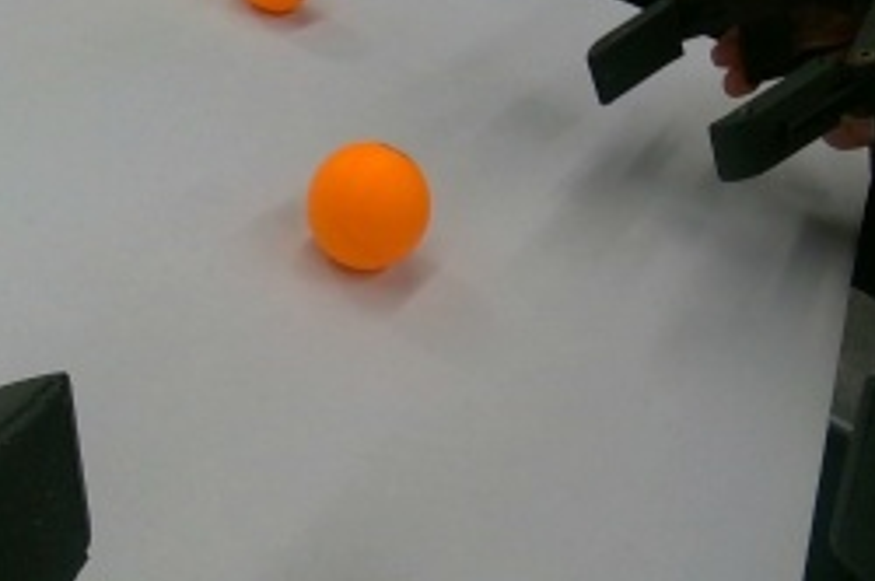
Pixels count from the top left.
> 2 centimeters wide hole, the orange ping-pong ball seen at (369, 190) pass or not
a: No
b: Yes
a
> What is the depth value of the orange ping-pong ball seen at (369, 190)?
a: 49 centimeters
b: 23 centimeters
b
